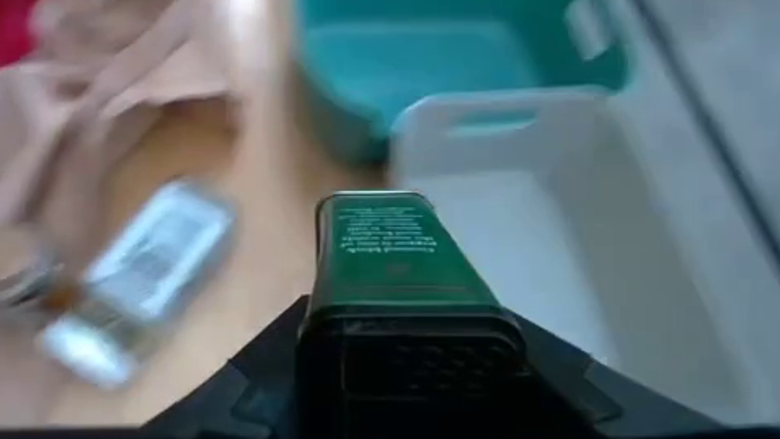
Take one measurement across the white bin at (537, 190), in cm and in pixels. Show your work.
True size ≈ 20.7 cm
Opposite edges: (457, 95), (751, 417)
Apparent size = sqrt((751 - 457)^2 + (417 - 95)^2) = 436 px
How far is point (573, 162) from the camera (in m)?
0.343
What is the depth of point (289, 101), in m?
0.367
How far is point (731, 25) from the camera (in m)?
1.846
